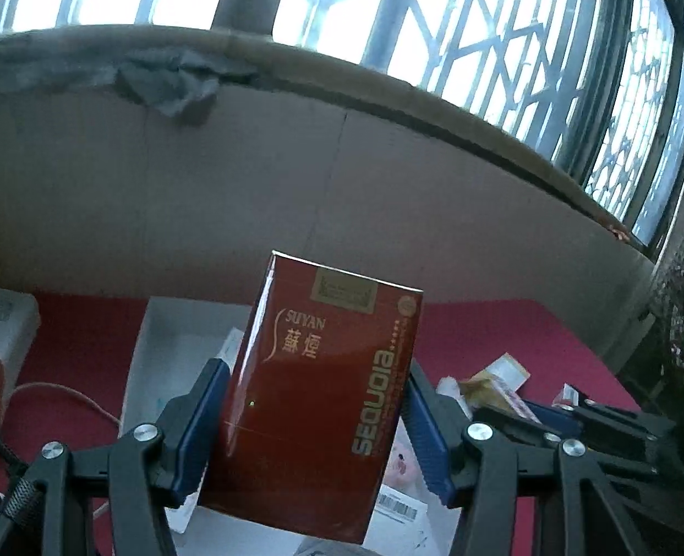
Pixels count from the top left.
What is the distance between the camera and the red cigarette pack at (316, 396) in meters? Format: JSON
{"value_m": 0.093}
What depth does the camera see the surface at (453, 196) at in meters? Format: JSON
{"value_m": 0.454}
How much distance separates the camera from the surface at (196, 185) in meters? Format: JSON
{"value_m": 0.303}
